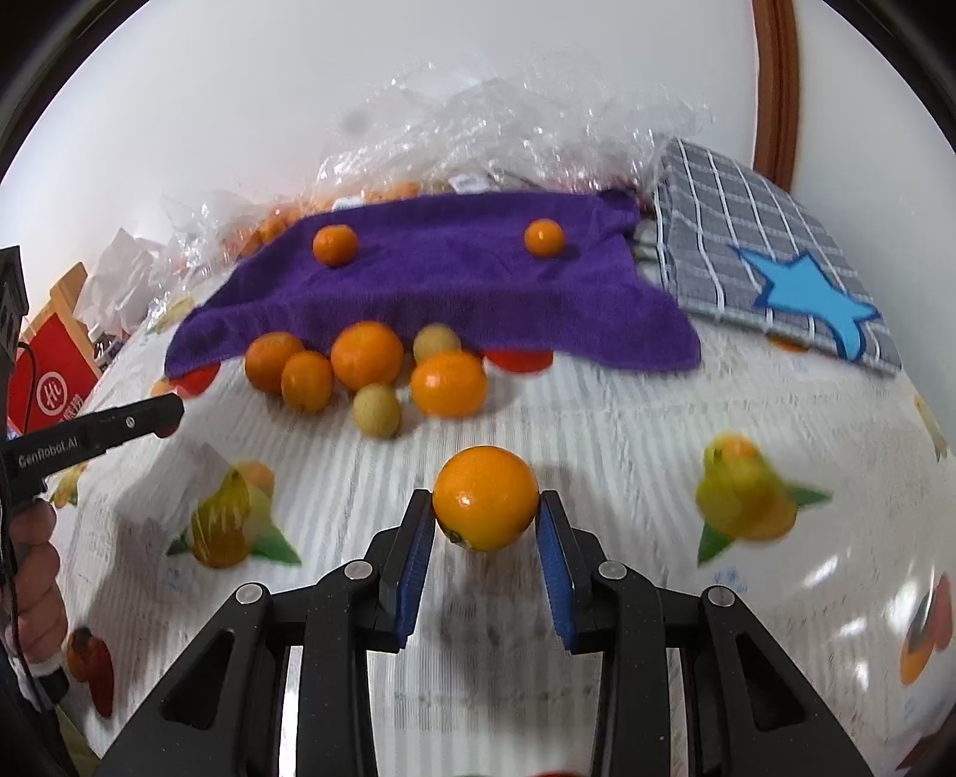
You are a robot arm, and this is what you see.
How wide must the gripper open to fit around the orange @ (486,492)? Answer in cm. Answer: 3.2 cm wide.
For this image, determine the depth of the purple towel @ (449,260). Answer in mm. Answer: Depth: 288 mm.
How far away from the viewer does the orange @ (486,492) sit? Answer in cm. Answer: The orange @ (486,492) sits about 10.4 cm away.
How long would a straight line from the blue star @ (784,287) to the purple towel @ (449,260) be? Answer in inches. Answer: About 11.1 in, straight-line.
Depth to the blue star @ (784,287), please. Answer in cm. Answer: The depth is 21.2 cm.
